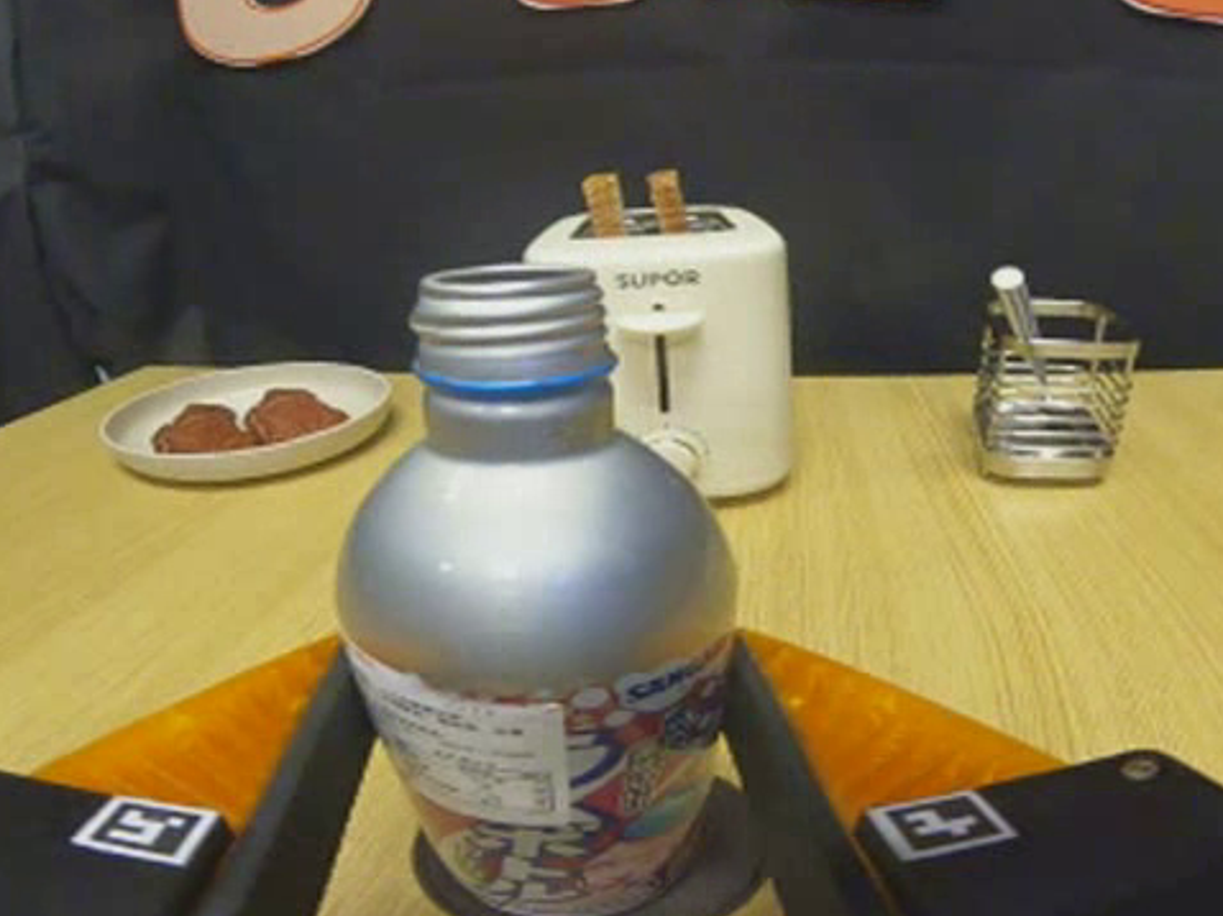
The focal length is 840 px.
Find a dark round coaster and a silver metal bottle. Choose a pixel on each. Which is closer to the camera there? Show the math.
Dark round coaster: at (722, 871), depth ≈ 15.9 cm
Silver metal bottle: at (541, 584), depth ≈ 10.7 cm
Comparison: 10.7 < 15.9
Closer to the camera: silver metal bottle
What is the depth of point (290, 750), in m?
0.102
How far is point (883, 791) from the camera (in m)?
0.086
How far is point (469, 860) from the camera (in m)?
0.133
